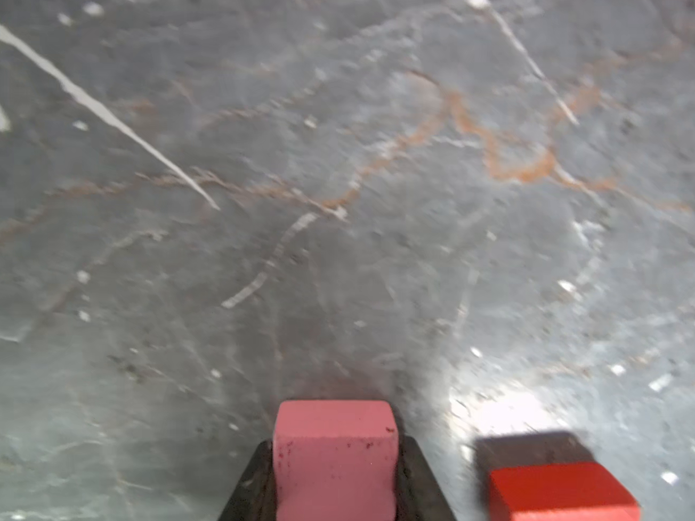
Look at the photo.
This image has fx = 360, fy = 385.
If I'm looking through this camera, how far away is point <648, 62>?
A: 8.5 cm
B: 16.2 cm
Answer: A
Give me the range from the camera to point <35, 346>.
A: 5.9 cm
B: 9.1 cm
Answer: B
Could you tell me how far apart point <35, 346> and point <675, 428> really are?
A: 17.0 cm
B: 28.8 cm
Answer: A
